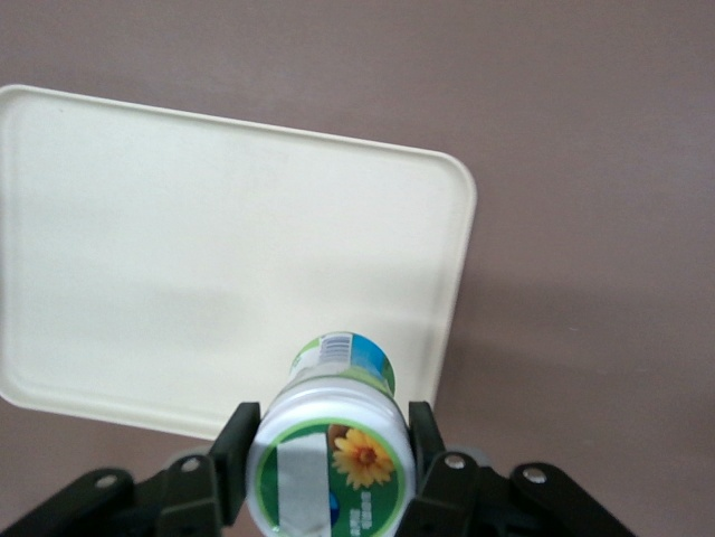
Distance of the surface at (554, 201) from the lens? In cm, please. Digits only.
33.5
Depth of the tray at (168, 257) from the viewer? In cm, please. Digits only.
35.5
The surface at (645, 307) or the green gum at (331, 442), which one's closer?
green gum at (331, 442)
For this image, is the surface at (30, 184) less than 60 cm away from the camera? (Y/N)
Y
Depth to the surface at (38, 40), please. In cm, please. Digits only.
32.8
